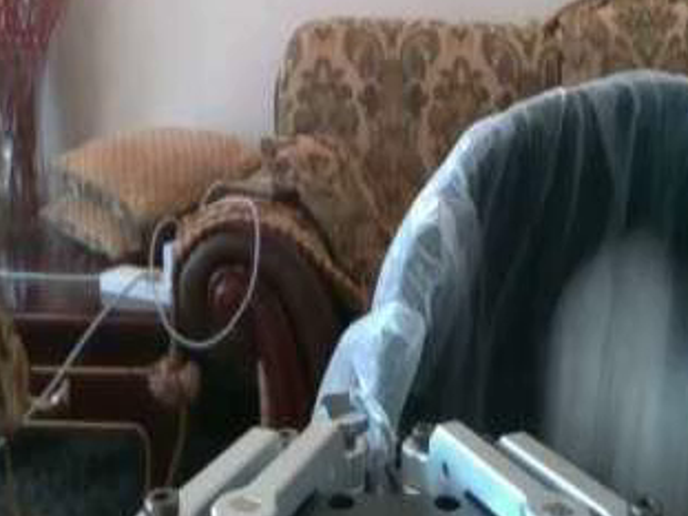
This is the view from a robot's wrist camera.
**Question:** Straight-line distance, the spot at pixel [54, 120] to the spot at pixel [113, 328]?
[1] 1.87 meters
[2] 0.58 meters
[3] 1.04 meters
**Answer:** [3]

**Question:** Straight-line distance, the spot at pixel [78, 158] to the spot at pixel [682, 56]?
[1] 1.58 meters
[2] 3.04 meters
[3] 0.43 meters
[4] 0.82 meters
**Answer:** [1]

**Question:** Straight-line distance, the spot at pixel [122, 415] to the spot at pixel [578, 63]?
[1] 5.31 meters
[2] 1.30 meters
[3] 10.75 meters
[4] 2.63 meters
**Answer:** [2]

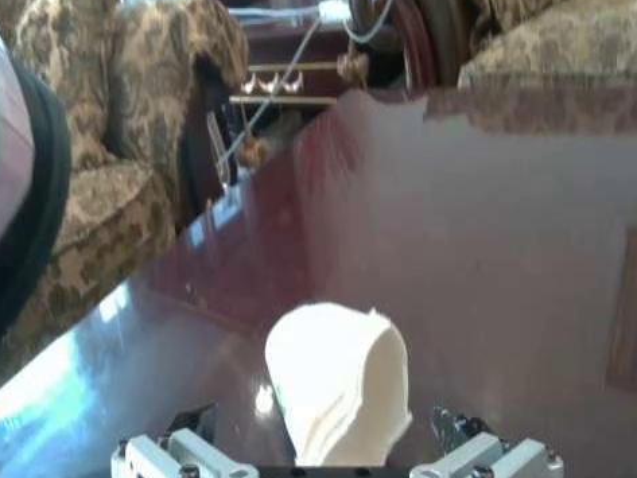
**Question:** Straight-line distance, the spot at pixel [61, 77] to the paper wad at [338, 381]?
[1] 0.60 meters
[2] 1.04 meters
[3] 0.34 meters
[4] 1.82 meters
**Answer:** [2]

**Question:** Straight-line distance, the spot at pixel [329, 86] to the spot at pixel [276, 189]?
[1] 1.41 meters
[2] 0.46 meters
[3] 0.67 meters
[4] 0.97 meters
**Answer:** [4]

**Question:** Straight-line distance, the spot at pixel [587, 379] to the spot at pixel [437, 358]?
[1] 0.41 meters
[2] 0.85 meters
[3] 0.20 meters
[4] 0.10 meters
**Answer:** [4]

